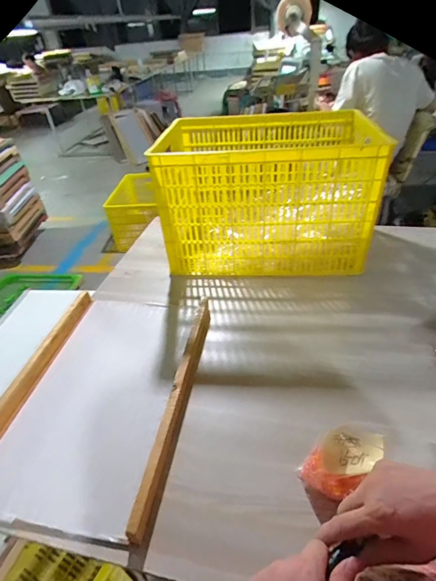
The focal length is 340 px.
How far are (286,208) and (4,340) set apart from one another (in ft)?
3.352

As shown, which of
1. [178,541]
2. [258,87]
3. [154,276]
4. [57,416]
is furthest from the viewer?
[258,87]

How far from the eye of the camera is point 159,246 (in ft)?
3.956

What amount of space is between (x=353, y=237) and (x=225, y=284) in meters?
0.399

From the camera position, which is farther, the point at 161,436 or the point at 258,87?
the point at 258,87

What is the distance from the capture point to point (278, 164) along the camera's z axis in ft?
2.860

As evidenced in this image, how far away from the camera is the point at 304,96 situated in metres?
1.607

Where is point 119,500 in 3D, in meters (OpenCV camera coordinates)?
(-0.174, 0.373, 0.604)

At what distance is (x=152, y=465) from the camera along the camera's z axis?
23.91 inches

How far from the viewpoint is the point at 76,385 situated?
0.795m

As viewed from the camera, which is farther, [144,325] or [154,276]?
[154,276]

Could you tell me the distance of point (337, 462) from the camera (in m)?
0.554

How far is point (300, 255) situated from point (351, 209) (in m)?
0.190

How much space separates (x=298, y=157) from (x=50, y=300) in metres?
1.011

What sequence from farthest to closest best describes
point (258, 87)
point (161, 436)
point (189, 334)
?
1. point (258, 87)
2. point (189, 334)
3. point (161, 436)

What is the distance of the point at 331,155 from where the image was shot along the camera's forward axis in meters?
0.838

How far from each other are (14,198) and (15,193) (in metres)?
0.036

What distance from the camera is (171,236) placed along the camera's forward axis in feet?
3.334

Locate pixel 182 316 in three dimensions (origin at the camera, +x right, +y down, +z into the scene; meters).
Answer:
(-0.100, 0.074, 0.960)

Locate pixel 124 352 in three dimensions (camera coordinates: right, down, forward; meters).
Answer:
(-0.235, 0.157, 0.858)

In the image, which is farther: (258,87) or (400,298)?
(258,87)

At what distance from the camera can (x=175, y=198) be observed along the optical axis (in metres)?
0.933

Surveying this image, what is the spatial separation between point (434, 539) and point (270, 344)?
1.891ft
